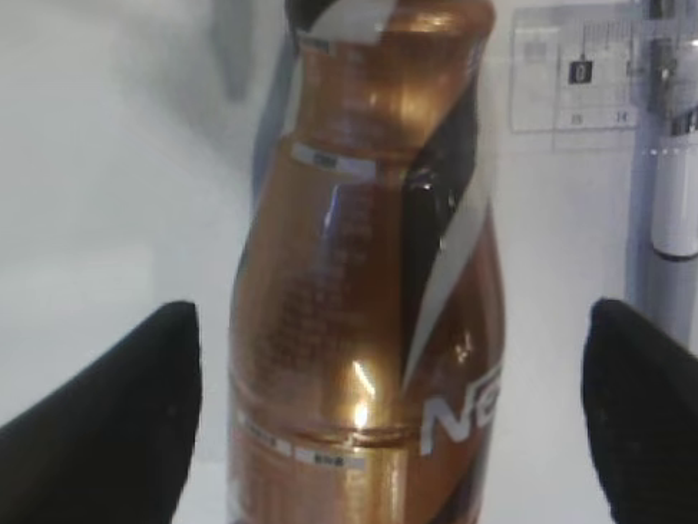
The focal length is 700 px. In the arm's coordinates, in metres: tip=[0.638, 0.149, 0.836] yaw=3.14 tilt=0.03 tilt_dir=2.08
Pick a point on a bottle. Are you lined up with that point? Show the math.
Bottle: pixel (367, 346)
Going straight down, the gripper lands at: (392, 339)
Error right in the image ~ -0.004 m
Error up in the image ~ -0.001 m
Image right, in the arm's axes = (cos(yaw), sin(yaw)) = (cos(3.14), sin(3.14)) = (-1.000, 0.002)
Image up, in the arm's axes = (-sin(yaw), cos(yaw)) = (-0.002, -1.000)
Move = error right * image right + error up * image up = -0.004 * (-1.000, 0.002) + (-0.001) * (-0.002, -1.000) = (0.004, 0.001) m
New position = tip + move = (0.638, 0.149) + (0.004, 0.001) = (0.642, 0.150) m
Distance to move = sqrt(0.004**2 + 0.001**2) = 0.004 m
Lined up (within 0.02 m)? 0.004 < 0.02, so yes
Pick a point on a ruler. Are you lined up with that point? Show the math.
Ruler: pixel (584, 71)
Going straight down, the gripper lands at: (392, 339)
Error right in the image ~ 0.045 m
Error up in the image ~ 0.035 m
Image right, in the arm's axes = (cos(yaw), sin(yaw)) = (cos(3.14), sin(3.14)) = (-1.000, 0.002)
Image up, in the arm's axes = (-sin(yaw), cos(yaw)) = (-0.002, -1.000)
Move = error right * image right + error up * image up = 0.045 * (-1.000, 0.002) + 0.035 * (-0.002, -1.000) = (-0.045, -0.035) m
New position = tip + move = (0.638, 0.149) + (-0.045, -0.035) = (0.593, 0.114) m
Distance to move = sqrt((-0.045)**2 + (-0.035)**2) = 0.057 m
Lined up (within 0.02 m)? 0.057 >= 0.02, so no
